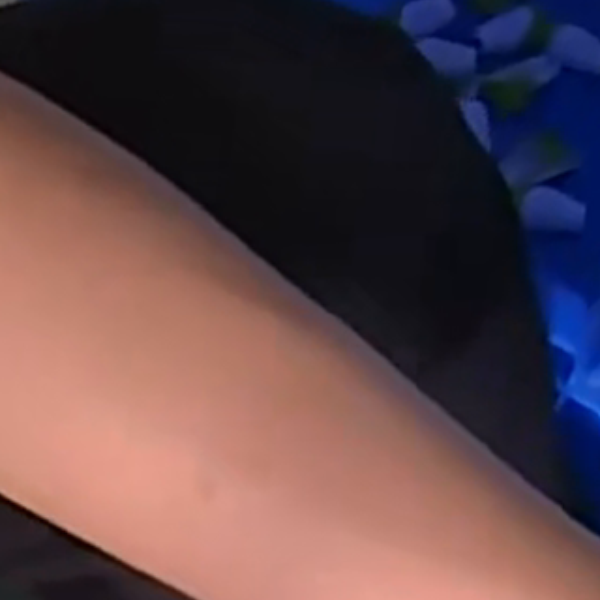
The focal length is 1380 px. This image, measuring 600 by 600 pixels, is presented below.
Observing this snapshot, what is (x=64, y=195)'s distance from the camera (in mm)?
250

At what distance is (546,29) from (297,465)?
0.661 metres

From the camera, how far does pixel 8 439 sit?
0.259 meters

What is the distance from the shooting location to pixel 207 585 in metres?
0.265

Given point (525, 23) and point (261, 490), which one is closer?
point (261, 490)

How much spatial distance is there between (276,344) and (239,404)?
13 mm

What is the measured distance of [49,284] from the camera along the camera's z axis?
0.244 m

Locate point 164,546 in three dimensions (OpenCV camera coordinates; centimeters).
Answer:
(-2.6, 4.7, 26.3)

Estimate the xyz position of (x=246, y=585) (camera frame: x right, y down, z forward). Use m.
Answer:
(-0.010, 0.054, 0.260)

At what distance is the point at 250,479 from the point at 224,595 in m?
0.034

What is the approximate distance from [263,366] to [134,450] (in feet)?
0.091

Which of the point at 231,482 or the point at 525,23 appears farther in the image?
the point at 525,23

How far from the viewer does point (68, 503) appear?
0.874ft

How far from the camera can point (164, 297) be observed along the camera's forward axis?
0.247 metres

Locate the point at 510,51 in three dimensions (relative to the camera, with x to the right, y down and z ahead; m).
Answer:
(0.131, -0.154, 0.861)

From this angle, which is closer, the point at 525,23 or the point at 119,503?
the point at 119,503

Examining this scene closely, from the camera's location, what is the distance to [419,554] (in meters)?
0.241

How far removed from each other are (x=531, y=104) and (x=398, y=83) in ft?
1.772

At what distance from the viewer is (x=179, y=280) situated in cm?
24.8

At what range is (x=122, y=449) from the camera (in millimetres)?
249

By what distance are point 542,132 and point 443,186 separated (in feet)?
1.725
